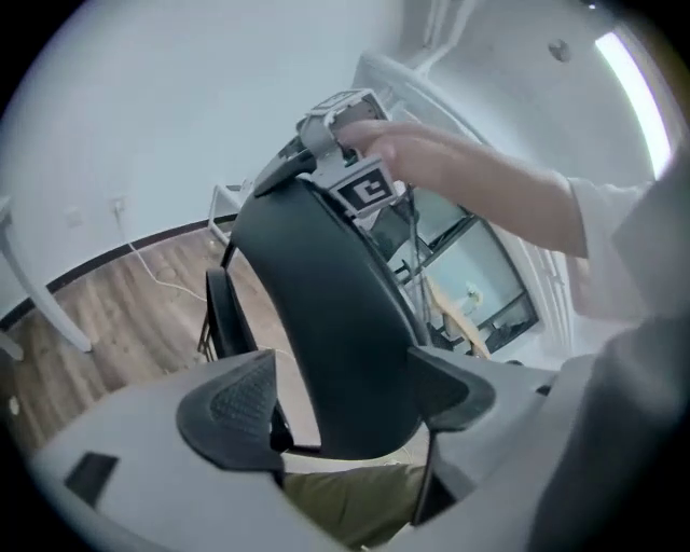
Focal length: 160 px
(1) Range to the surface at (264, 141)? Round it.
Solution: Looks like 41 in.
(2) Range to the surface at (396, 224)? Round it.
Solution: Looks like 69 in.
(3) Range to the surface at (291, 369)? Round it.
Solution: Looks like 37 in.
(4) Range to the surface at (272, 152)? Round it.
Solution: Looks like 48 in.
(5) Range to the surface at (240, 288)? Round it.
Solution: Looks like 43 in.
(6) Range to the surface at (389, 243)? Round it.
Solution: Looks like 73 in.
